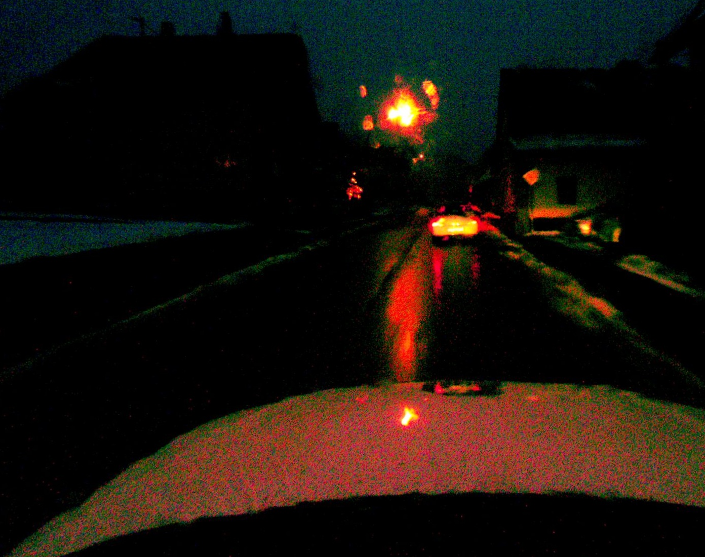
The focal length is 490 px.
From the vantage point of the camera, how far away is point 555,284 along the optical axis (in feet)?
25.4

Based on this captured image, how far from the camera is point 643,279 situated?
7508 mm

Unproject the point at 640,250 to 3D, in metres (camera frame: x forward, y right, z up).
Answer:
(9.41, 6.02, 0.46)

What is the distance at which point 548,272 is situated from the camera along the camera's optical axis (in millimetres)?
8477

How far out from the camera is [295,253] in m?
13.9

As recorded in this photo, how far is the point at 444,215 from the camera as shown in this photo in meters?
15.8

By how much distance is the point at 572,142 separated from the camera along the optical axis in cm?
1687

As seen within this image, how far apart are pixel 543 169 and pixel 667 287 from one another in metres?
11.8

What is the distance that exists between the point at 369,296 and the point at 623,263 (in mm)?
5231

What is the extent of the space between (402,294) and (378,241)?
1021cm

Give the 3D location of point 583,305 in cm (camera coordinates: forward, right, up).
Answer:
(636, 315, -40)

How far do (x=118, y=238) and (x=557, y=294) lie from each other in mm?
9111

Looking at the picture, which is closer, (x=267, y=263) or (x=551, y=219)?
(x=267, y=263)

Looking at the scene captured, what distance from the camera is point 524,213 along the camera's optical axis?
705 inches

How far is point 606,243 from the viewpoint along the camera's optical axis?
13.0m

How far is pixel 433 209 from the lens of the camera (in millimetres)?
15870

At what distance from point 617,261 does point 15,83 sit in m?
30.0

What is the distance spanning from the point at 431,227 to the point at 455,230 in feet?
2.55

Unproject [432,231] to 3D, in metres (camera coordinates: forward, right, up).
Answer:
(16.01, 2.66, 1.49)
